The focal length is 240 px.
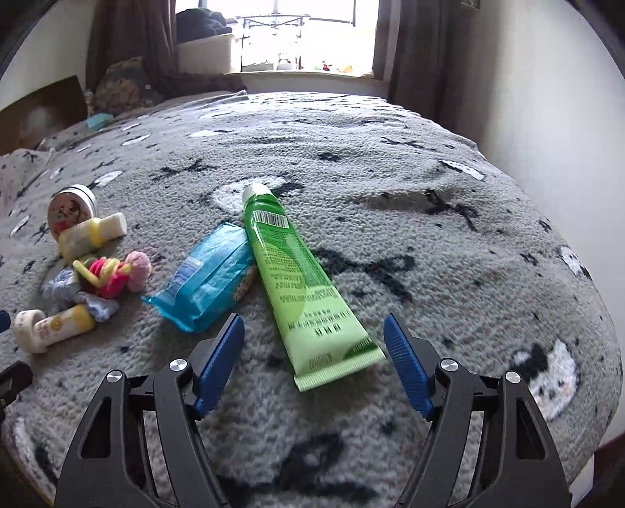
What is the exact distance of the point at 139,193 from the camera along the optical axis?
0.239 meters

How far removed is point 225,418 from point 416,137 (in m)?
0.535

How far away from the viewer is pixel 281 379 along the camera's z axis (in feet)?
0.345

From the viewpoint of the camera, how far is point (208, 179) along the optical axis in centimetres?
25.9

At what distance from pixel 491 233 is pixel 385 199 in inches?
5.17

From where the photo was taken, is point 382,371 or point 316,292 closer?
point 382,371

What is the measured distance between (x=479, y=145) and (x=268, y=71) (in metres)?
1.387

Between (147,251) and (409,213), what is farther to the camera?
(409,213)

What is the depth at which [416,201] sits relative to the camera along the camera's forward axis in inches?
9.29

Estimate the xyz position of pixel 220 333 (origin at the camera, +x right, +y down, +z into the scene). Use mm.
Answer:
(-39, 33, 96)

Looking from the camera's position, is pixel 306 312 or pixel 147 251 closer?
pixel 306 312

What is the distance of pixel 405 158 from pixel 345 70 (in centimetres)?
204.7

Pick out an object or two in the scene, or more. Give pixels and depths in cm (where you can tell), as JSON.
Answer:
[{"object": "blue packet", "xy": [211, 277], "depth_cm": 13.0}, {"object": "green tube", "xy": [301, 281], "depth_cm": 13.3}, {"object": "wall", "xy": [566, 117]}]

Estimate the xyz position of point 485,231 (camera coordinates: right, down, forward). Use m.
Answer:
(0.192, -0.028, 0.215)

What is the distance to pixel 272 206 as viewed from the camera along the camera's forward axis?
0.594ft

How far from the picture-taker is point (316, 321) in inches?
4.51

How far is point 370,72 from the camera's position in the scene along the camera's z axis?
3.958 feet

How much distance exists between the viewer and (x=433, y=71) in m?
1.008
